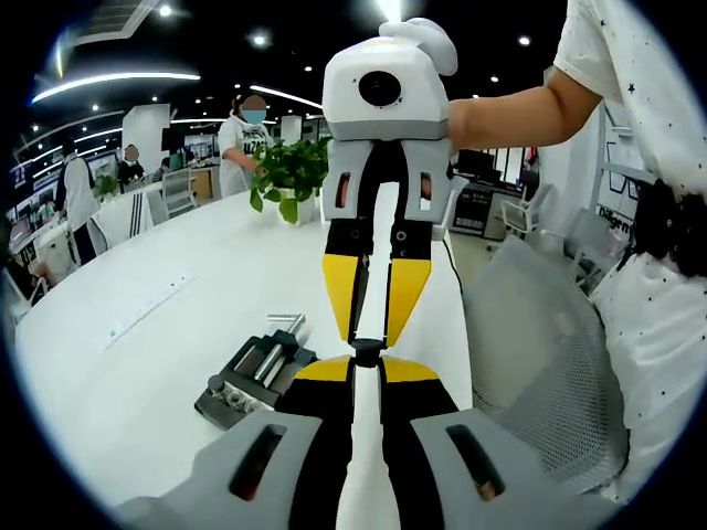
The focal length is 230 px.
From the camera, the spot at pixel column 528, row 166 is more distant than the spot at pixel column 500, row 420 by 225.5 cm.
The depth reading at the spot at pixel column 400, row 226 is 12.8 cm.
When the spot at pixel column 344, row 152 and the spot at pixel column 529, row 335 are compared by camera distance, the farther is the spot at pixel column 529, row 335.
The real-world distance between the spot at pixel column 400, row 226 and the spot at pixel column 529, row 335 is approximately 27.3 cm.
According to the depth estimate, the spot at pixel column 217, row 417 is 15.6 cm from the camera.
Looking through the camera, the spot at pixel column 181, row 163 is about 280.3 cm away.
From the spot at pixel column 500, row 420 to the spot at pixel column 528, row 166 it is 342.0 cm.
